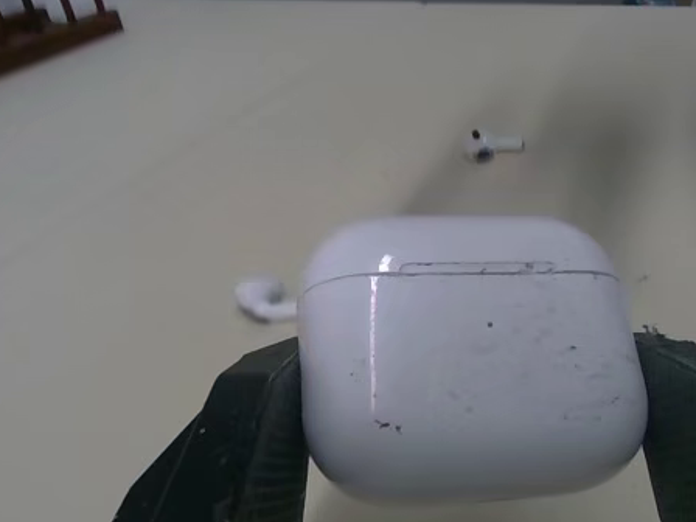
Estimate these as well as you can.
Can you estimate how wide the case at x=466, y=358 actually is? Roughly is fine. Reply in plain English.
My estimate is 0.05 m.

